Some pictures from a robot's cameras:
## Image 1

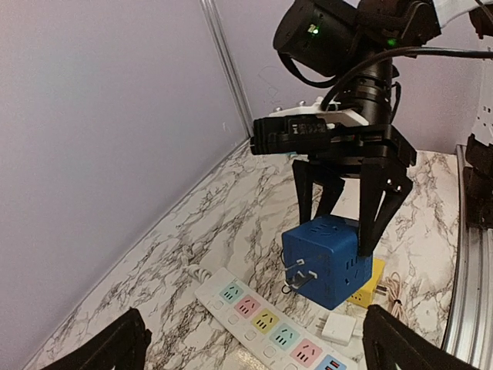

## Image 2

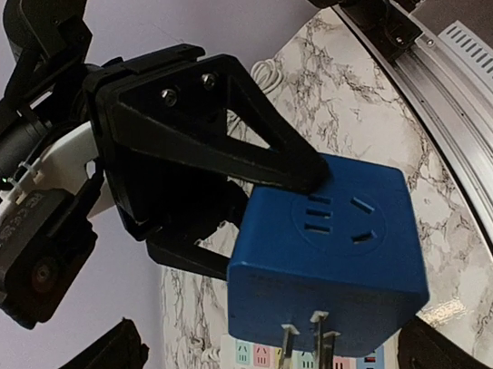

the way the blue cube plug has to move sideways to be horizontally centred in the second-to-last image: left.
